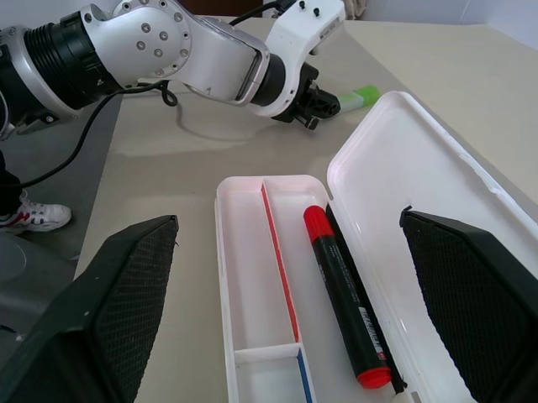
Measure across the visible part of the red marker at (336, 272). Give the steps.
Physical size ≈ 12.3 cm
Edge pixels: (312, 206), (378, 387)
Apparent size = √((378 − 312)² + (387 − 206)²) = 193 px
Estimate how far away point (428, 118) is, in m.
0.191
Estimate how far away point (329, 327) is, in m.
0.199
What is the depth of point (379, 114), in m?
0.227
